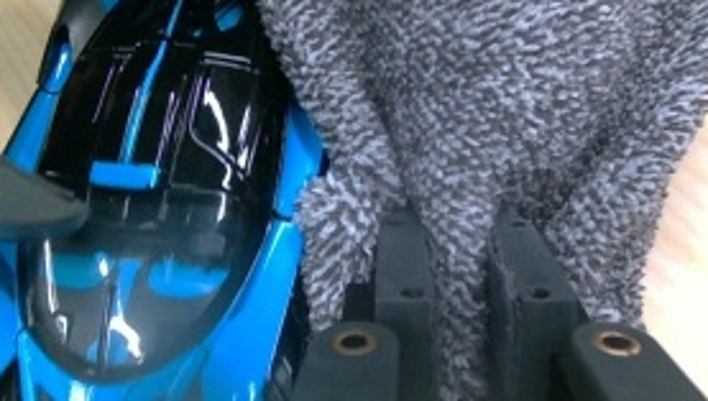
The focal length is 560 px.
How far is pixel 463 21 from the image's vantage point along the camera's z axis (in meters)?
0.088

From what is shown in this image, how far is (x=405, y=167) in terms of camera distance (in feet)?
0.296

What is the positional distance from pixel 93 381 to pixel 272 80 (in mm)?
59

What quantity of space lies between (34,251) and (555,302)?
0.089 metres

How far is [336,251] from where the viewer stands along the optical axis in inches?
3.48

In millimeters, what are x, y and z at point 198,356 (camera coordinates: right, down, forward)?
(-26, 27, 96)

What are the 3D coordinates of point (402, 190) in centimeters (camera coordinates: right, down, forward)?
(0.8, -0.2, 9.1)

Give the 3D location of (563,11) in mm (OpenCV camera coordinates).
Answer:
(33, -30, 87)

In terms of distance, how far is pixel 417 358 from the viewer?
68 millimetres

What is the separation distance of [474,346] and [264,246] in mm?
37

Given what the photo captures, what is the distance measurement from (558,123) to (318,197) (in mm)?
40

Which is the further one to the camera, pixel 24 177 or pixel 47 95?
pixel 47 95

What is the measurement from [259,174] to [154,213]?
0.020m

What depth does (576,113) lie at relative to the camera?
8.7 cm

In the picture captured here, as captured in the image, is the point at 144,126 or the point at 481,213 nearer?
the point at 481,213

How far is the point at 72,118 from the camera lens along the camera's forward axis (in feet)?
0.358

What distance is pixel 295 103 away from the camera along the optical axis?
99 mm

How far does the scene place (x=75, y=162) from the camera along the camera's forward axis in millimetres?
105

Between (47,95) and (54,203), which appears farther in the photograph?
(47,95)

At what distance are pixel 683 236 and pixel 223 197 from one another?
0.103 metres

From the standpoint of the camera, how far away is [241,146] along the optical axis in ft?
0.345
